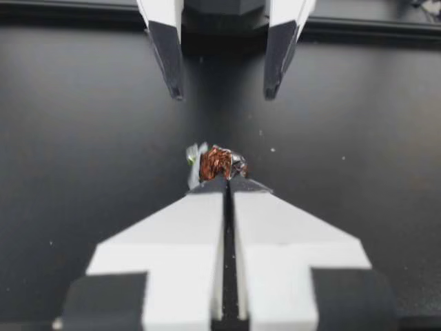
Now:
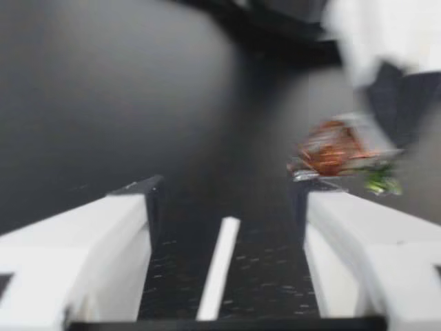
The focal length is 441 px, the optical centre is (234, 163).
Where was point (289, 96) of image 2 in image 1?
[241, 89]
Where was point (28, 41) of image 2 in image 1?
out of view
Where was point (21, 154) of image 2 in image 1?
out of view
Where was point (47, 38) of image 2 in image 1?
out of view
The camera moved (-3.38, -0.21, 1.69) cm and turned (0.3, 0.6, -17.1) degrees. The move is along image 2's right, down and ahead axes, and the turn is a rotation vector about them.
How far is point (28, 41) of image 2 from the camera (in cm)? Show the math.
In image 1: out of view, so can't triangulate
Depth by eye: about 42.0 cm
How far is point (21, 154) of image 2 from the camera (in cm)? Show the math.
In image 1: out of view, so can't triangulate
Depth by eye: about 32.8 cm
